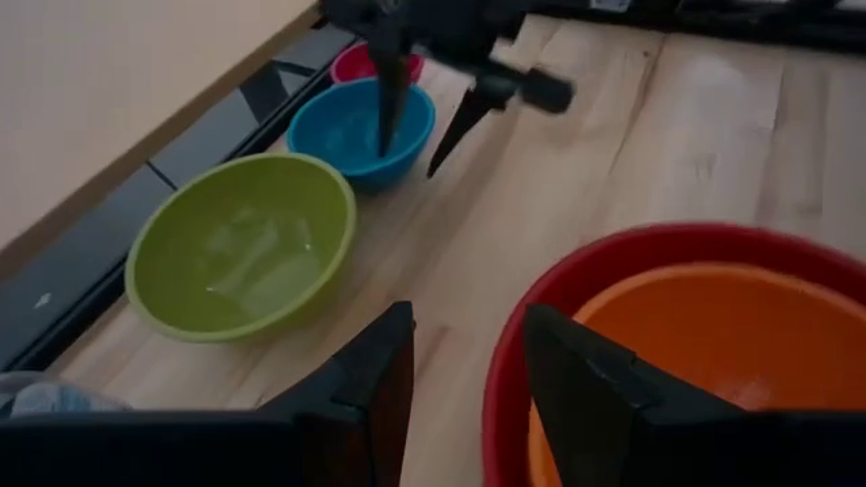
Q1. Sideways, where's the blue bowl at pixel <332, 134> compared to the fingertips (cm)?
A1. 12.6 cm to the left

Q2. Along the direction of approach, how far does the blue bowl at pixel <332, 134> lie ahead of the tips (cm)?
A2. ~39.5 cm

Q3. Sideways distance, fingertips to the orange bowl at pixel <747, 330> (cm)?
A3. 17.6 cm to the right

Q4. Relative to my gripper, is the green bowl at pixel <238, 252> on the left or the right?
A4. left

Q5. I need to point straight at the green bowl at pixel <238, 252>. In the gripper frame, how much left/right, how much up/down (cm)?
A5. 19.3 cm to the left, 8.5 cm down

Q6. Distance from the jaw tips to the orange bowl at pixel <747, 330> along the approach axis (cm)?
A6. ~13.2 cm

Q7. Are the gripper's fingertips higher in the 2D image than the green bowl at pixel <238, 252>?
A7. no

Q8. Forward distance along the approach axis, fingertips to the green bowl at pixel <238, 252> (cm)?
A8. ~27.8 cm

